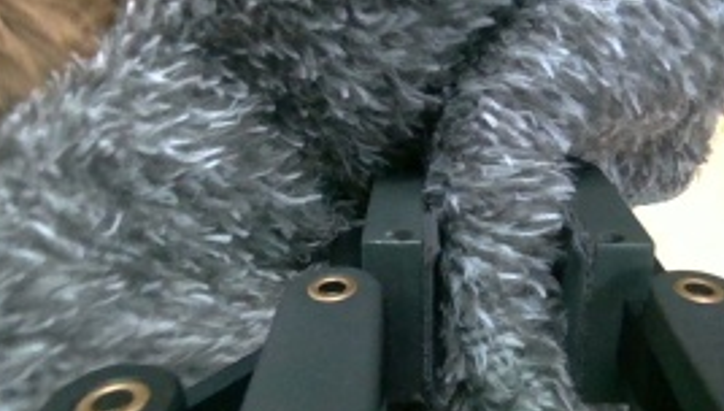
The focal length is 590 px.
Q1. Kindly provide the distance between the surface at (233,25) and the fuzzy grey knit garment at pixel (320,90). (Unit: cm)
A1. 1.8 centimetres

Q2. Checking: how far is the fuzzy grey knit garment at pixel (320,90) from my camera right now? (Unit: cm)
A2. 10.1 centimetres

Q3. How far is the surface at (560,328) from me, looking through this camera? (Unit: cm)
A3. 8.4 centimetres

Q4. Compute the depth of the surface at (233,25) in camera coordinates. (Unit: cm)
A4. 10.1 centimetres

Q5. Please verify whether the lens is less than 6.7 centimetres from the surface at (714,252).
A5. No

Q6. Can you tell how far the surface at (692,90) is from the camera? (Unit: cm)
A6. 9.0 centimetres

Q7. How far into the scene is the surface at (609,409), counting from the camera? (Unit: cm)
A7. 8.0 centimetres

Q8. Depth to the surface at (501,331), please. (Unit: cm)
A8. 8.3 centimetres

